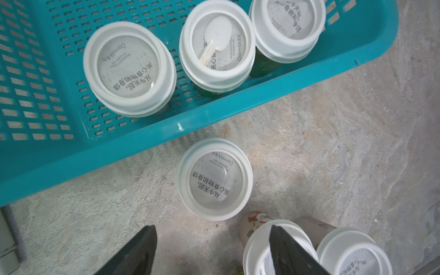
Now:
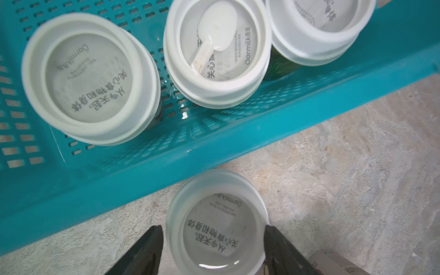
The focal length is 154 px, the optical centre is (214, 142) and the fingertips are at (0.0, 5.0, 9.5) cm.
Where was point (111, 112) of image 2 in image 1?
[141, 91]
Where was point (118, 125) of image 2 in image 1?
[147, 100]
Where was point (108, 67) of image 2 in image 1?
[139, 59]
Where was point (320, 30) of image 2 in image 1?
[289, 39]
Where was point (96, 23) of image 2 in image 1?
[135, 29]
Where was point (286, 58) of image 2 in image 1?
[267, 57]
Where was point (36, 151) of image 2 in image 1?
[68, 129]
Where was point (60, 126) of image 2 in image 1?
[110, 98]
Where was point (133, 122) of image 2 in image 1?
[157, 99]
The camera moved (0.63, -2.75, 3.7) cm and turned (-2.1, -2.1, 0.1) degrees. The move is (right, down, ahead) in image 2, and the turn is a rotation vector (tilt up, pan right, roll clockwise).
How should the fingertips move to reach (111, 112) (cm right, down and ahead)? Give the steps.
In image 1: (141, 91)
Lens distortion: small
Without the rotation = (141, 91) rotated by (2.1, 2.1, -0.1) degrees = (147, 86)
Disparity in x = 147 - 111 = 36 px
Pixels from centre = 147 - 214 = -67 px
Depth = (focal length · move right - pixels from centre · move ahead) / disparity = (154 · 0.63 - (-67) · 3.7) / 36 = (97.02 - (-247.9)) / 36 = 344.92 / 36 = 9.6 cm
Right of the camera = (x - centre x) · depth / focal length = (111 - 214) · 9.6 / 154 = -6.4 cm
Down from the camera = (y - centre y) · depth / focal length = (112 - 142) · 9.6 / 154 = -1.9 cm
Offset = (right, down, depth) - fingertips = (-6.4, -1.9, 9.6) - (0.0, 5.0, 9.5) = (-6.4, -6.9, 0.1) cm
Between the fingers? no
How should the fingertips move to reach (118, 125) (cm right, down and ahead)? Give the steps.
In image 1: (147, 100)
Lens distortion: small
Without the rotation = (147, 100) rotated by (2.1, 2.1, -0.1) degrees = (153, 95)
Disparity in x = 153 - 118 = 35 px
Pixels from centre = 153 - 214 = -61 px
Depth = (focal length · move right - pixels from centre · move ahead) / disparity = (154 · 0.63 - (-61) · 3.7) / 35 = (97.02 - (-225.7)) / 35 = 322.72 / 35 = 9.2 cm
Right of the camera = (x - centre x) · depth / focal length = (118 - 214) · 9.2 / 154 = -5.7 cm
Down from the camera = (y - centre y) · depth / focal length = (125 - 142) · 9.2 / 154 = -1.0 cm
Offset = (right, down, depth) - fingertips = (-5.7, -1.0, 9.2) - (0.0, 5.0, 9.5) = (-5.7, -6.0, -0.3) cm
Between the fingers? no
